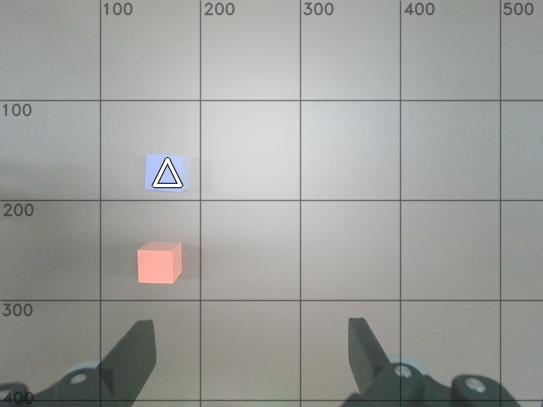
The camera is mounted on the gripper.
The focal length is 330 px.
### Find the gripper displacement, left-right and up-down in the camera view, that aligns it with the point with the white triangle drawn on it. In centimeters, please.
16.2 centimetres left; 6.9 centimetres up

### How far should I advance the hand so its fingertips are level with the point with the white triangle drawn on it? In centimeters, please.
about 39.6 centimetres

